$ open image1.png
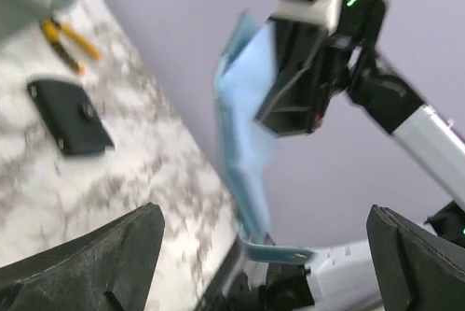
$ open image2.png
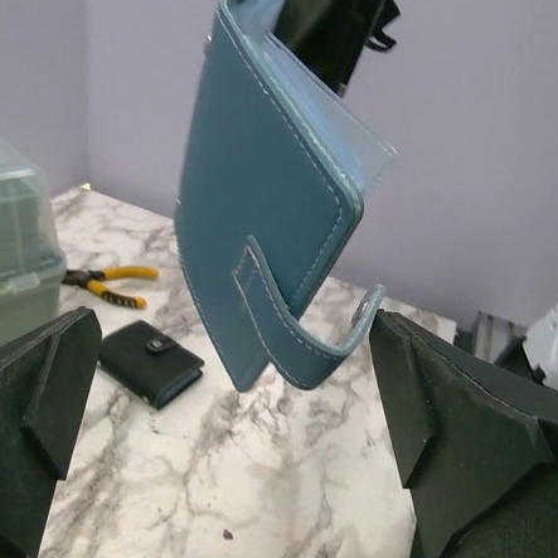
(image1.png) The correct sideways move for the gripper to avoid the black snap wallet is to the right.
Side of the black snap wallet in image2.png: left.
